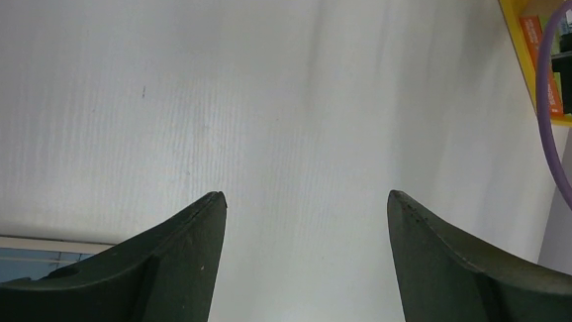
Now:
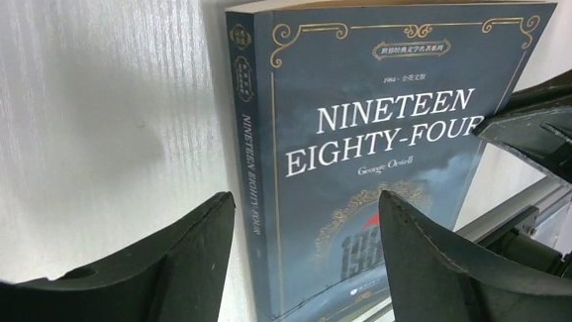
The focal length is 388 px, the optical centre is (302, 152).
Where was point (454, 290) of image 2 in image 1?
on the gripper
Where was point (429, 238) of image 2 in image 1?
on the gripper
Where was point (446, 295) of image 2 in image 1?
on the gripper
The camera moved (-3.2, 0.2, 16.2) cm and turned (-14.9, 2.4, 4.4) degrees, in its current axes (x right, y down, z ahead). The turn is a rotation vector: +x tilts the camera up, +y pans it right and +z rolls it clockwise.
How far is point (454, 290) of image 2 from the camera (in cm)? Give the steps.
Match in image 1: it moves with the camera, so can't triangulate
Depth ≈ 7.1 cm
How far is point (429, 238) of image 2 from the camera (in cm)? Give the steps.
Match in image 1: it moves with the camera, so can't triangulate
Depth ≈ 9.4 cm
